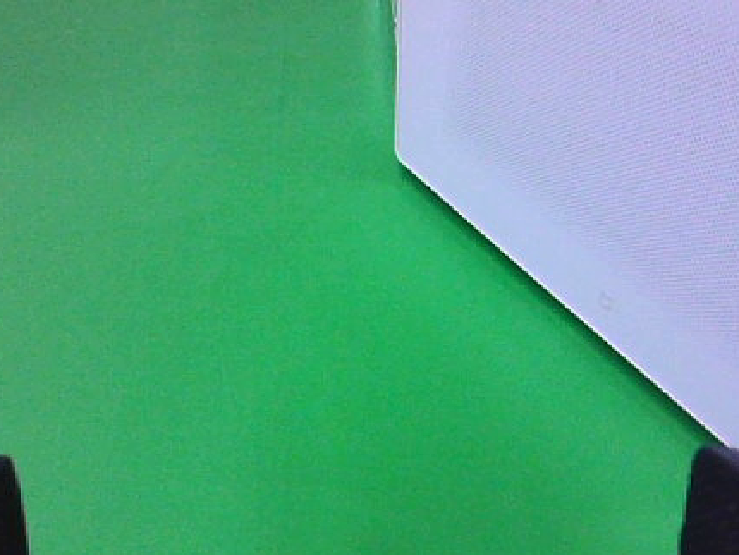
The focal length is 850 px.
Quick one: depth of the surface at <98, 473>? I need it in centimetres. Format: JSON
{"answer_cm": 41}
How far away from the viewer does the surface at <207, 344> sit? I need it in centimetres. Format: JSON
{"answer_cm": 47}
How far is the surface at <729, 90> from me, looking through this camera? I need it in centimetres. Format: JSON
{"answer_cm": 33}
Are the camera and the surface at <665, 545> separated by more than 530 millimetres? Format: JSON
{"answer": false}
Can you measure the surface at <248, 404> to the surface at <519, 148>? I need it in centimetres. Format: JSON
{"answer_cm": 20}
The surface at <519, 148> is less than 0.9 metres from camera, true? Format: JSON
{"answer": true}
